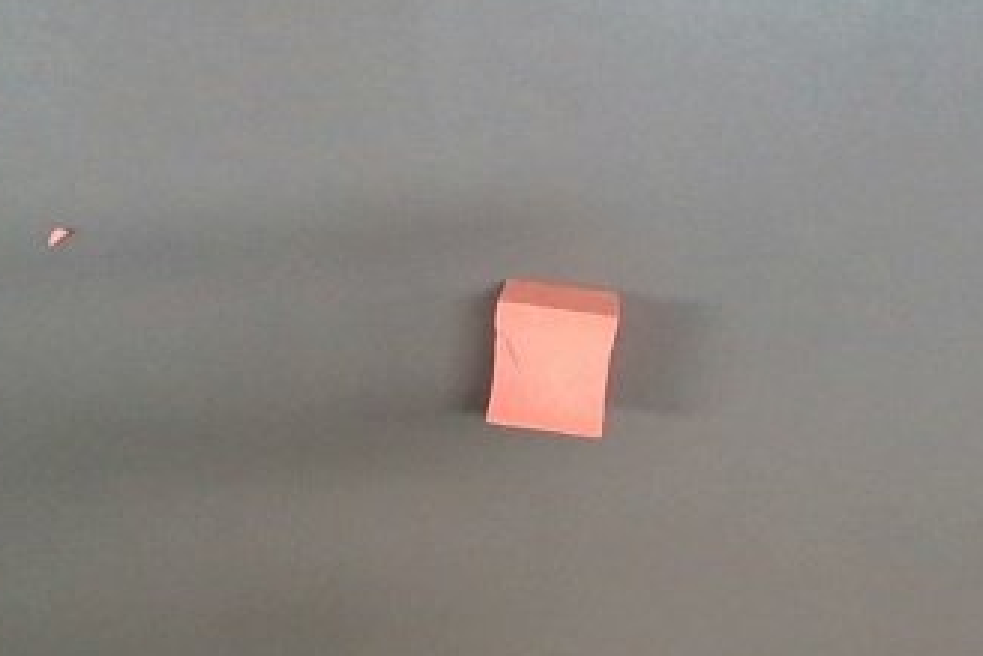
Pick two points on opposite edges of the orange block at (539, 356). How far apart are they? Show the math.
True span: about 5.6 cm
Opposite edges: (495, 350), (611, 367)
Apparent span = sqrt((611 - 495)^2 + (367 - 350)^2) = 117 px
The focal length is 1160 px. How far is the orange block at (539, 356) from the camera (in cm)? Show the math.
Depth = focal length * true span / apparent span = 1160 * 5.6 / 117 = 55.5 cm
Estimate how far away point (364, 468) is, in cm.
64.0
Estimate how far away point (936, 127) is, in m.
0.588
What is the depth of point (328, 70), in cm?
59.1
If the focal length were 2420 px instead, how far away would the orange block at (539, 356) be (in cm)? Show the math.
Depth = focal length * true span / apparent span = 2420 * 5.6 / 117 = 115.8 cm
